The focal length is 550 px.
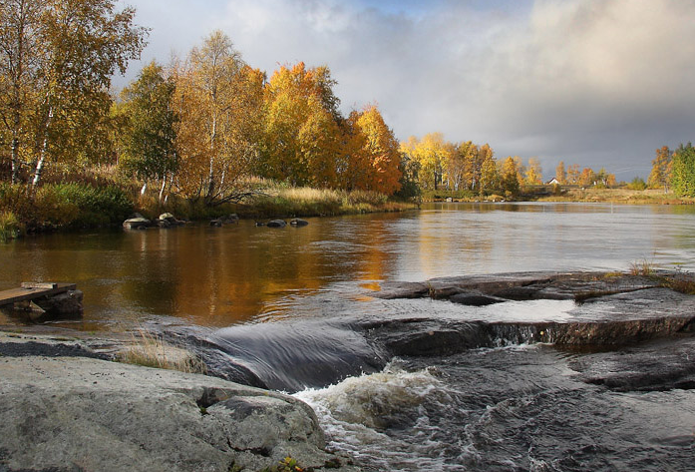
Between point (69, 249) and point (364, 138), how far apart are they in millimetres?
44628

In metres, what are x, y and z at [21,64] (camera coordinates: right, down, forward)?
(-13.94, -7.35, 23.07)

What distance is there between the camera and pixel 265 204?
38959 millimetres

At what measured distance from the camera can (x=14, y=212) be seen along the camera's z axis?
21432 millimetres

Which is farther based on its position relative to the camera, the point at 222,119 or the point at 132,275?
the point at 222,119

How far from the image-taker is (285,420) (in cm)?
414

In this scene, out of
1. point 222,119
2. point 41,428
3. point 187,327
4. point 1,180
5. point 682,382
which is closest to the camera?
point 41,428

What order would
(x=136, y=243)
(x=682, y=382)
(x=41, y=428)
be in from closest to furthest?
1. (x=41, y=428)
2. (x=682, y=382)
3. (x=136, y=243)

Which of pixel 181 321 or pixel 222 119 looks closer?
pixel 181 321

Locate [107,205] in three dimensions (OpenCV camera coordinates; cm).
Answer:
(-1215, -159, 2773)

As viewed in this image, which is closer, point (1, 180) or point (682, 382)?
point (682, 382)

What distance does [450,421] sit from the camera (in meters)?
5.62

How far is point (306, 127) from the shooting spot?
51295 mm

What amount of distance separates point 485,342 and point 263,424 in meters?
5.00

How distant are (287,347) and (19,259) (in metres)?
11.1

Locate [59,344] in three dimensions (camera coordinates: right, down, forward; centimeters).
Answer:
(-310, 116, 600)

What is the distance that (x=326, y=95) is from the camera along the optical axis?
2515 inches

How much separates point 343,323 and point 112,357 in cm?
376

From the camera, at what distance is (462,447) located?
16.7 feet

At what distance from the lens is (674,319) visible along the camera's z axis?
8.76 meters

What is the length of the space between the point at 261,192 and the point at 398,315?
3246 centimetres

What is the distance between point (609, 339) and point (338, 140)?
47.9 meters

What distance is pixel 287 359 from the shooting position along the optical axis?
23.5ft
